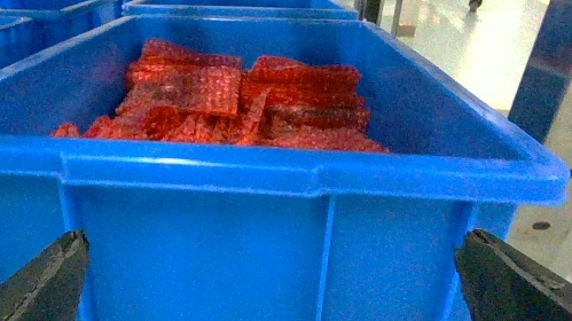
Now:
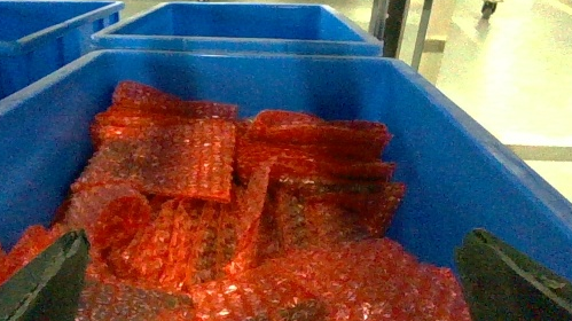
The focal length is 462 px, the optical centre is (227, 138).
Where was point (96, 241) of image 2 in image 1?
[142, 133]
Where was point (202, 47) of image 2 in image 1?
[212, 13]
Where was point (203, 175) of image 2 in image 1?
[216, 99]
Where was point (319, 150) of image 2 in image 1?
[305, 86]
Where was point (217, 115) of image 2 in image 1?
[225, 63]
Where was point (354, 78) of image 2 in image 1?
[335, 37]
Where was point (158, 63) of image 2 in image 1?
[177, 25]
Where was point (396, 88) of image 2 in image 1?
[366, 42]
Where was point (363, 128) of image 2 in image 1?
[340, 70]
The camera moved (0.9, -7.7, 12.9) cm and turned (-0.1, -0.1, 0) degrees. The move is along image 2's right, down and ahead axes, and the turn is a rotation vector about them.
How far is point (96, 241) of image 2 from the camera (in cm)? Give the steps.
In image 1: (142, 133)
Lens distortion: small
With the camera's turn undone = (142, 133) rotated by (0.1, 0.1, 0) degrees = (143, 132)
Shift in y = 132 - 241 = -109 px
Pixels from centre = 132 - 138 = -6 px
Depth = (focal length * move down - pixels from centre * move ahead) / shift = (462 * (-7.7) - (-6) * 12.9) / (-109) = (-3557.4 - (-77.4)) / (-109) = -3480 / (-109) = 31.9 cm
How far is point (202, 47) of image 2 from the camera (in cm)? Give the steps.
In image 1: (212, 13)
Lens distortion: small
With the camera's turn undone = (212, 13) rotated by (0.1, 0.1, 0) degrees = (213, 12)
Shift in y = 12 - 47 = -35 px
Pixels from centre = 12 - 138 = -126 px
Depth = (focal length * move down - pixels from centre * move ahead) / shift = (462 * (-7.7) - (-126) * 12.9) / (-35) = (-3557.4 - (-1625.4)) / (-35) = -1932 / (-35) = 55.2 cm
